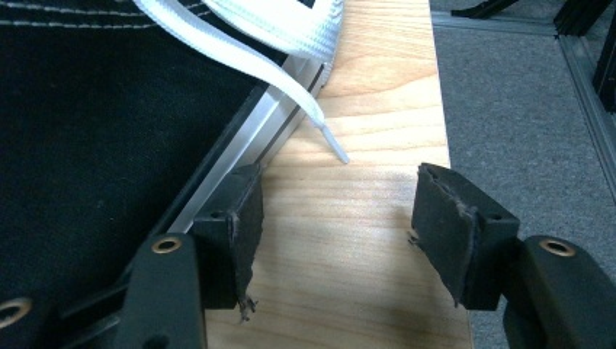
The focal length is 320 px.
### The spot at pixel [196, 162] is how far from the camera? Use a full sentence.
From the viewpoint of this photo, the spot at pixel [196, 162] is 3.2 in away.

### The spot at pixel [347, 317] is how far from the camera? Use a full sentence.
From the viewpoint of this photo, the spot at pixel [347, 317] is 3.7 in away.

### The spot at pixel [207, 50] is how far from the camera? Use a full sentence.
From the viewpoint of this photo, the spot at pixel [207, 50] is 3.3 in away.

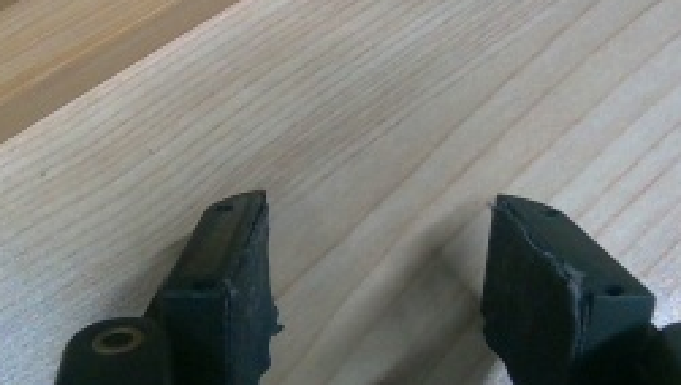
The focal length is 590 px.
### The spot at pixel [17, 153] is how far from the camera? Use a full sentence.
From the viewpoint of this photo, the spot at pixel [17, 153] is 4.7 in away.

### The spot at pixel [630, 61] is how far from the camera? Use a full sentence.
From the viewpoint of this photo, the spot at pixel [630, 61] is 5.3 in away.

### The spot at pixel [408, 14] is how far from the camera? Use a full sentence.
From the viewpoint of this photo, the spot at pixel [408, 14] is 5.4 in away.

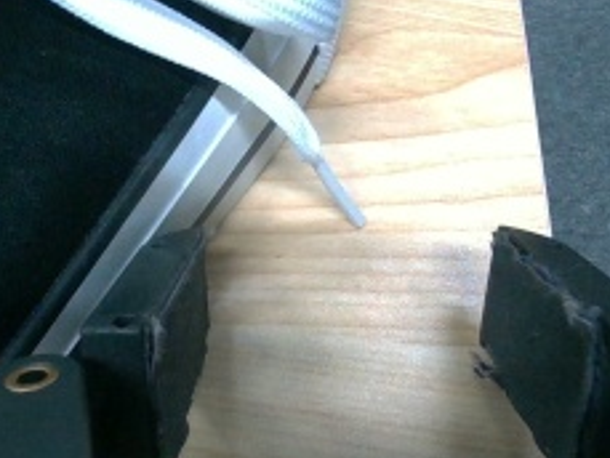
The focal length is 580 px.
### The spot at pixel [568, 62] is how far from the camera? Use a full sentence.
From the viewpoint of this photo, the spot at pixel [568, 62] is 40.1 in away.

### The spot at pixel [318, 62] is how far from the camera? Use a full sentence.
From the viewpoint of this photo, the spot at pixel [318, 62] is 5.2 in away.

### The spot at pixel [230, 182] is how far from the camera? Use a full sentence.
From the viewpoint of this photo, the spot at pixel [230, 182] is 4.5 in away.

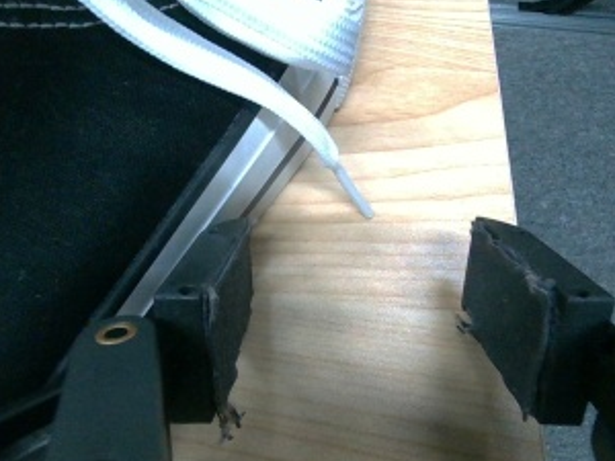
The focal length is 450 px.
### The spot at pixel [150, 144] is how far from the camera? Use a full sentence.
From the viewpoint of this photo, the spot at pixel [150, 144] is 3.3 in away.

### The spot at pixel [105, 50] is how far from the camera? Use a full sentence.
From the viewpoint of this photo, the spot at pixel [105, 50] is 3.1 in away.

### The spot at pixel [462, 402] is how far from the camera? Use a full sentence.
From the viewpoint of this photo, the spot at pixel [462, 402] is 3.8 in away.

